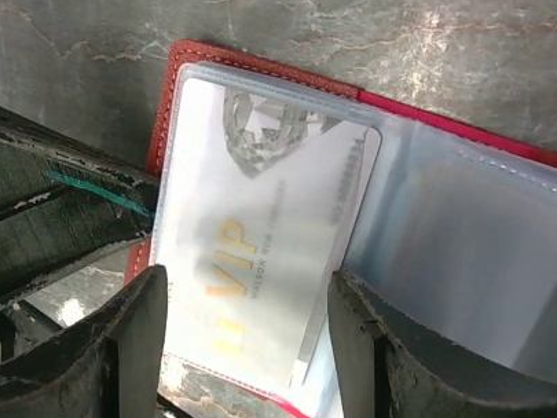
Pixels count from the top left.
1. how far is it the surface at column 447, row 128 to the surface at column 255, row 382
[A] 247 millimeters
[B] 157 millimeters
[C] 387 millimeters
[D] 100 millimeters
[D]
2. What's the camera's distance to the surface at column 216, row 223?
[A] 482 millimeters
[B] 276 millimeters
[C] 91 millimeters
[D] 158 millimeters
[D]
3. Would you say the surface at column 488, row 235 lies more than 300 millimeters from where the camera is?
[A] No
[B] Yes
[A]
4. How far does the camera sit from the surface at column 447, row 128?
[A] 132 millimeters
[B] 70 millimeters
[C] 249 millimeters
[A]
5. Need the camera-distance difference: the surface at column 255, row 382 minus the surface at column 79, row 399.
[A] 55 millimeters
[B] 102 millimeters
[B]
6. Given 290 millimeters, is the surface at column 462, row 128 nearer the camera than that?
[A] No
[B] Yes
[B]
